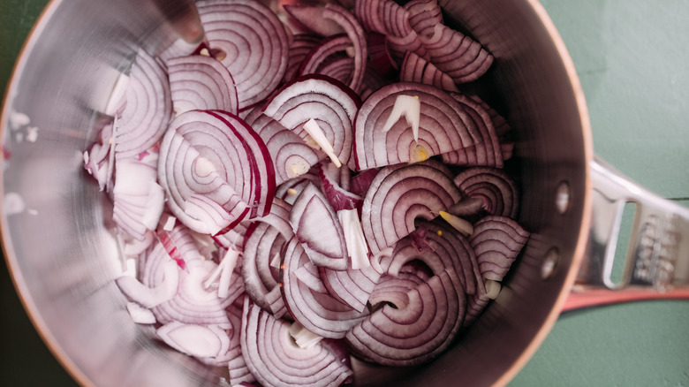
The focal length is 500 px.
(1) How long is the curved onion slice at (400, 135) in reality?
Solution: ~6.3 centimetres
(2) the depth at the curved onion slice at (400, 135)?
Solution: ~23.3 centimetres
